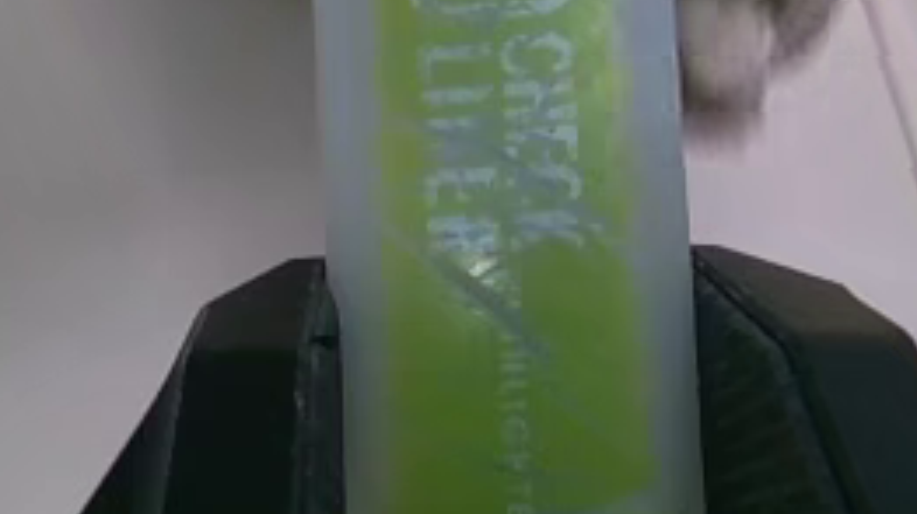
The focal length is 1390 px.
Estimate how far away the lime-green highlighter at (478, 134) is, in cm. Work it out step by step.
Real span: about 2.2 cm
Edges: (328, 142), (678, 124)
Span in the image = sqrt((678 - 328)^2 + (142 - 124)^2) = 350 px
Distance from the camera = focal length * real span / span in the image = 1390 * 2.2 / 350 = 8.7 cm
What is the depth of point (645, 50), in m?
0.087
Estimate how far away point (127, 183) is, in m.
0.151
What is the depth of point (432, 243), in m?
0.087
